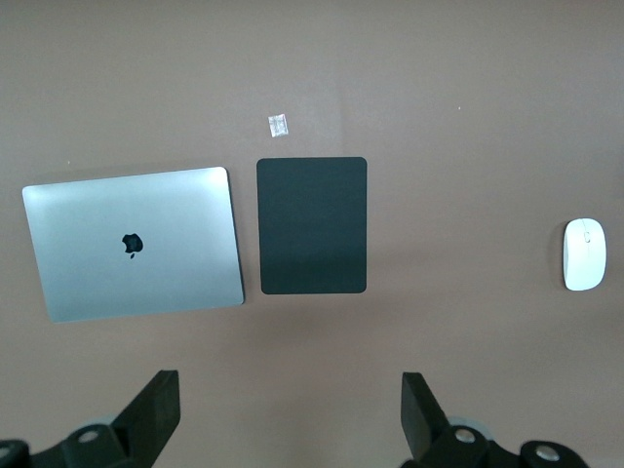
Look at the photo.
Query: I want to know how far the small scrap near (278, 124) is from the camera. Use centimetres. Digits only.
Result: 54.7
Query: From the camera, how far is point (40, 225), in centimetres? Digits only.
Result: 55.3
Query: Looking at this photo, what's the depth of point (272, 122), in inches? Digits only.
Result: 21.5
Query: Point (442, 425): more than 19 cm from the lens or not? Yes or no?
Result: No
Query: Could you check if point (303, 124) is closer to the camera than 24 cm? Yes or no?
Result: No
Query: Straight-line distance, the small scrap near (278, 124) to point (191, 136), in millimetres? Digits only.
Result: 128
